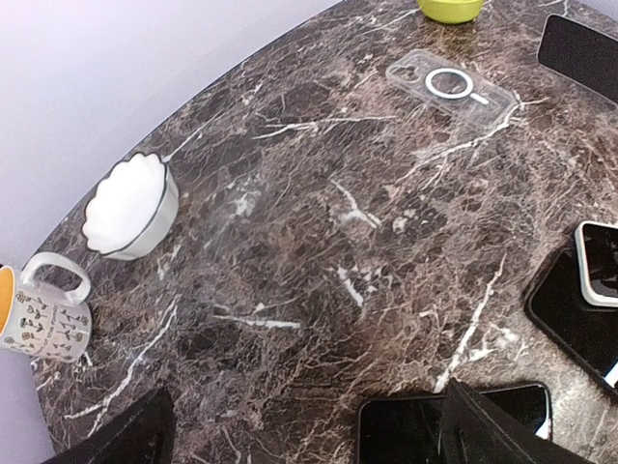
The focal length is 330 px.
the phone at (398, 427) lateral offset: 67 millimetres right
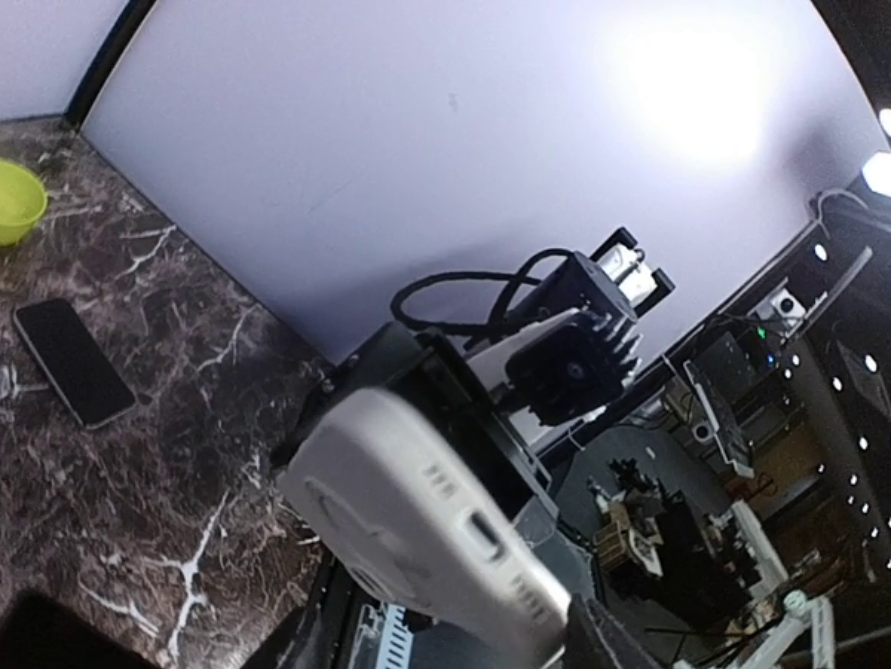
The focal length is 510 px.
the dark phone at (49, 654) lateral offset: 255 millimetres left
